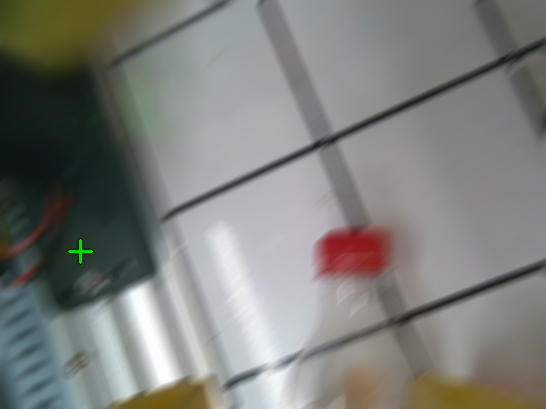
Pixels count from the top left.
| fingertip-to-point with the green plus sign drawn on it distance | 19.3 centimeters. |
